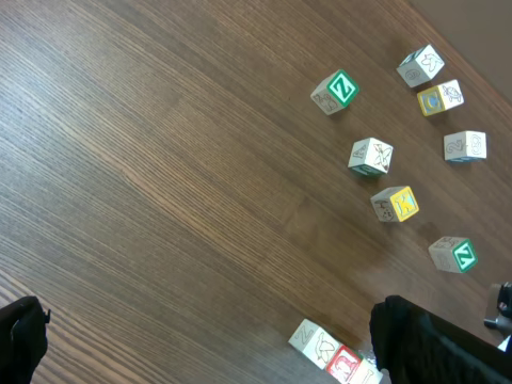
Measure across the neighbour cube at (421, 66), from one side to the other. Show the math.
Real span ~ 3.6 cm
Opposite edges: (411, 53), (430, 79)
Apparent span = sqrt((430 - 411)**2 + (79 - 53)**2) = 32 px
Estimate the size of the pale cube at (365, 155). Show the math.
Real span ~ 3.8 cm
Opposite edges: (352, 152), (389, 162)
Apparent span = sqrt((389 - 352)**2 + (162 - 152)**2) = 38 px
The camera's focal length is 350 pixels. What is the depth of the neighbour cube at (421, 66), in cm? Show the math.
Depth = focal length * real span / apparent span = 350 * 3.6 / 32 = 39.4 cm
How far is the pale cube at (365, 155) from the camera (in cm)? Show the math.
Depth = focal length * real span / apparent span = 350 * 3.8 / 38 = 35.0 cm
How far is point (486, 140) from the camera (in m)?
0.442
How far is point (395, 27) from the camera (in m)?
0.415
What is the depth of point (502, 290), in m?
0.292
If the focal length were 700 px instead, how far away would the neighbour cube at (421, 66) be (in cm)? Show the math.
Depth = focal length * real span / apparent span = 700 * 3.6 / 32 = 78.8 cm
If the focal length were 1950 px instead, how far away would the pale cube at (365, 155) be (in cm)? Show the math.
Depth = focal length * real span / apparent span = 1950 * 3.8 / 38 = 195.0 cm
